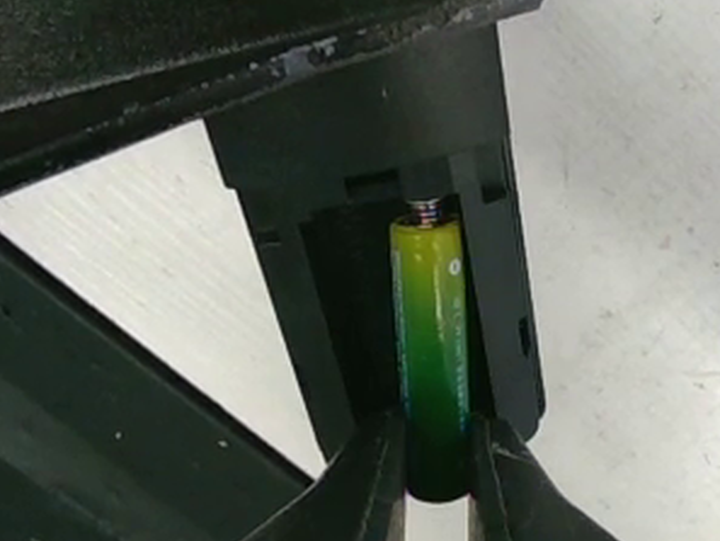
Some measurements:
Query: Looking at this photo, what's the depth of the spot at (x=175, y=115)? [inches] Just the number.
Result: 4.1
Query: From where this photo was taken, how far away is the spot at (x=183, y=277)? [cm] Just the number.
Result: 29.0
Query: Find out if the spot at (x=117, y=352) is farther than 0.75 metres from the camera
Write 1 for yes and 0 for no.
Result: 0
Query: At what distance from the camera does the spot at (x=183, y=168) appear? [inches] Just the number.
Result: 10.9
